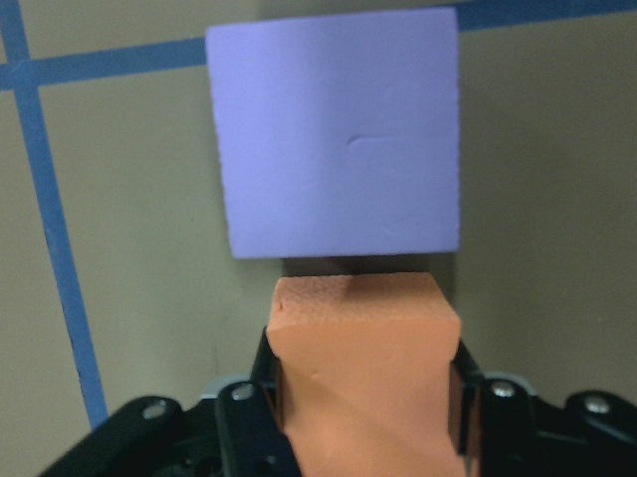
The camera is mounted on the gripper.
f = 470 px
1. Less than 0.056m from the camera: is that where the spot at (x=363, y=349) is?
No.
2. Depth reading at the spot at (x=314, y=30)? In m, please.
Maybe 0.113m.
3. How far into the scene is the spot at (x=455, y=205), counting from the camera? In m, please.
Estimated at 0.119m.
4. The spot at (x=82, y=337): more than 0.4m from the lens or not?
No.
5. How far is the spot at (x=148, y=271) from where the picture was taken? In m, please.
0.192m.
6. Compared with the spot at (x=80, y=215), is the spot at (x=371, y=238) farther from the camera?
No.
